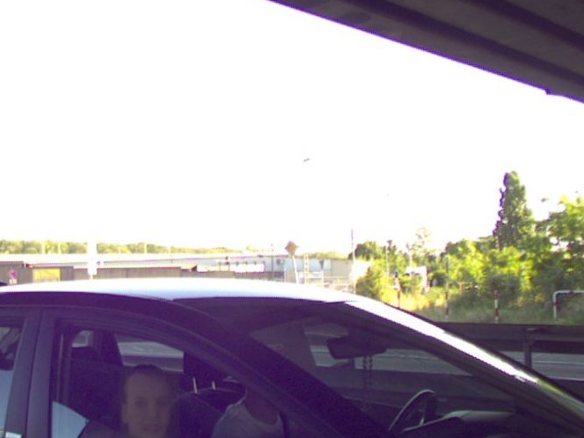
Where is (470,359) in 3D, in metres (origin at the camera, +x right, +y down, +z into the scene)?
(0.53, 0.43, 2.93)

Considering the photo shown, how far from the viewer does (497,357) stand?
8.84ft

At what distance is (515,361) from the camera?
8.71 feet

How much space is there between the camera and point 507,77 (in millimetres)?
17384

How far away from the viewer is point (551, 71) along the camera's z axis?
18.3m

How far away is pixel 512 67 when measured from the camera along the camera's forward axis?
662 inches

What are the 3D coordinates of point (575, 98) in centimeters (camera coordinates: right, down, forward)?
(551, -233, 1994)

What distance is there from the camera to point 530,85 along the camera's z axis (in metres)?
18.1

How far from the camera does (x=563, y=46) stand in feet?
51.3

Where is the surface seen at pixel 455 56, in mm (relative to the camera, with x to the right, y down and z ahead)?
(2516, -2557, 15631)

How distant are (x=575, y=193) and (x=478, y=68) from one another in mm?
38712

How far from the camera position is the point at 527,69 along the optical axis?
17.0 metres

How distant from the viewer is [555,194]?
57.2 m
